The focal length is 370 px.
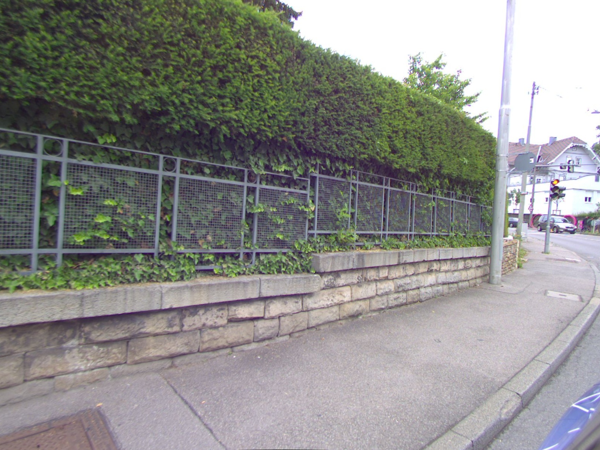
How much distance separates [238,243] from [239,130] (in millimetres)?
1062

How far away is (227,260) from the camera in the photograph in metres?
3.57

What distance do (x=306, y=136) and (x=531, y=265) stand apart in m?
10.5

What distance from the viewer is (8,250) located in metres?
2.41

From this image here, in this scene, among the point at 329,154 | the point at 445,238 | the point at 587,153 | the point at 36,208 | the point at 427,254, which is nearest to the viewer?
the point at 36,208

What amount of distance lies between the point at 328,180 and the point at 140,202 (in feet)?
7.52

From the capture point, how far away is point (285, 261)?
4.00 m

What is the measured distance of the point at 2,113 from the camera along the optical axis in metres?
2.49

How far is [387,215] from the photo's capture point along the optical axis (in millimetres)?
5651

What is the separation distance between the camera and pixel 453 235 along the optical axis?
7.28 m

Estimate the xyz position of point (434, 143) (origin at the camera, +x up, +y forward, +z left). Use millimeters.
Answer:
(1286, 6202, -2209)

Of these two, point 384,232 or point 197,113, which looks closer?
point 197,113

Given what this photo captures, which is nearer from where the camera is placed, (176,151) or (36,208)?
(36,208)

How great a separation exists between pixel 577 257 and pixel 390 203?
533 inches

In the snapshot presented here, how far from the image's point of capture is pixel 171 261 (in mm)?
3188

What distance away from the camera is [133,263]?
9.79 ft

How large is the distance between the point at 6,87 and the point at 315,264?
307cm

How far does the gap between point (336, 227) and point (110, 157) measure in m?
2.73

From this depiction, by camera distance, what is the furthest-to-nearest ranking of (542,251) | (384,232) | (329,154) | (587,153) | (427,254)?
(587,153) → (542,251) → (427,254) → (384,232) → (329,154)

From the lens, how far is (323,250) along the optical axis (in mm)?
4350

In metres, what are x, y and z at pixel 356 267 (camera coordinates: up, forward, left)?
(-0.51, 4.76, -0.71)

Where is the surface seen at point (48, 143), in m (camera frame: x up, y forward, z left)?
(0.58, 2.68, 1.86)
